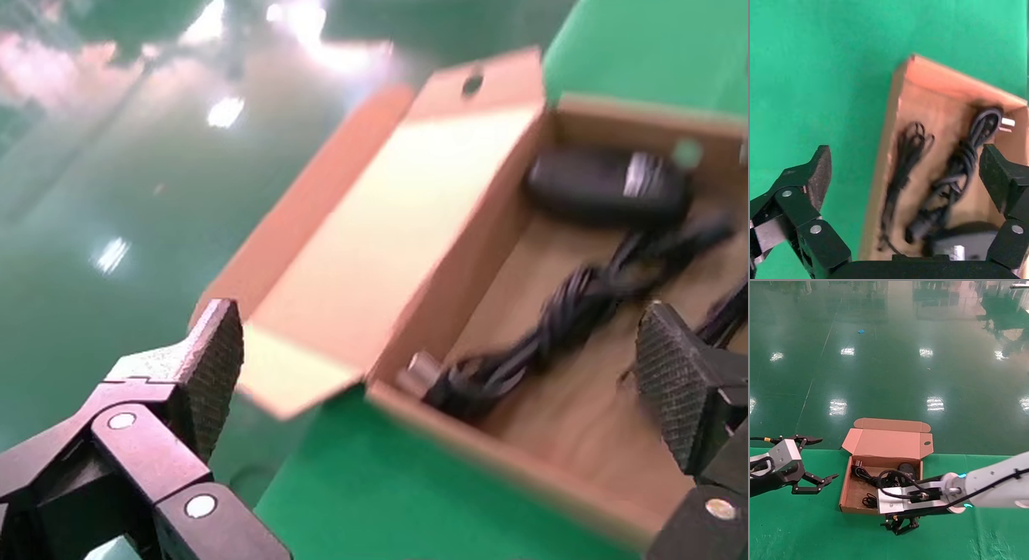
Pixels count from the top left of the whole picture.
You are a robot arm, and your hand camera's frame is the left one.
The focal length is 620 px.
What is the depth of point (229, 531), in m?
0.081
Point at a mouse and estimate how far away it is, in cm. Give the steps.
Location: (607, 183)
Endpoints: (523, 183), (692, 194)
Size in the image = √((692 - 523)² + (194 - 183)²) = 169 px
Physical size ≈ 10.3 cm
Depth = focal length × physical size / size in the image = 620 × 10.3 / 169 = 37.8 cm
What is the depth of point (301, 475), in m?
0.395
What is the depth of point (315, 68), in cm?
183.8
